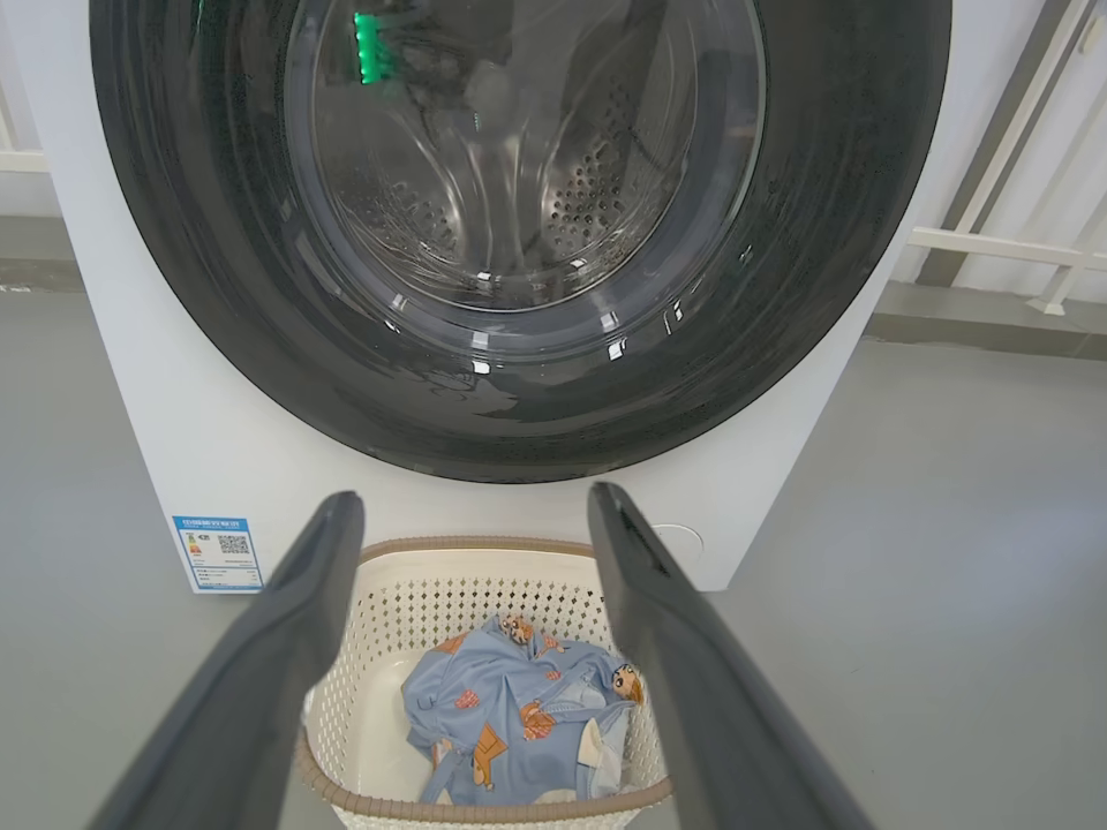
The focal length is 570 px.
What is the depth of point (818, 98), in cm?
31.7
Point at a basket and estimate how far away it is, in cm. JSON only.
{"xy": [444, 580], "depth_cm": 52.4}
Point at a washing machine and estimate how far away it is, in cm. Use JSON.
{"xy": [486, 232], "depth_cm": 42.3}
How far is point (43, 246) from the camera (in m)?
1.119
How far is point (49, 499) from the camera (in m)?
0.670
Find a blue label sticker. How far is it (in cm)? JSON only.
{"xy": [213, 537], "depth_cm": 51.5}
